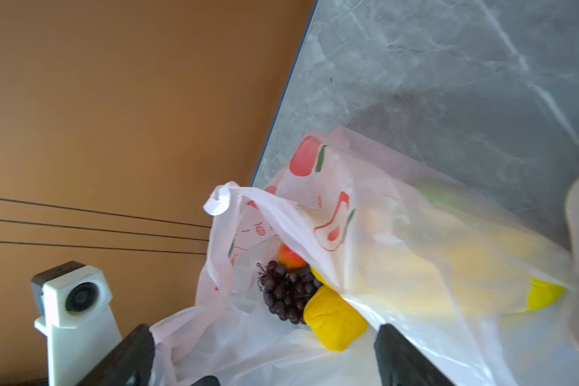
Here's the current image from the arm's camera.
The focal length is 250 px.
The gap from the gripper tips to the yellow lemon is around 25 cm.
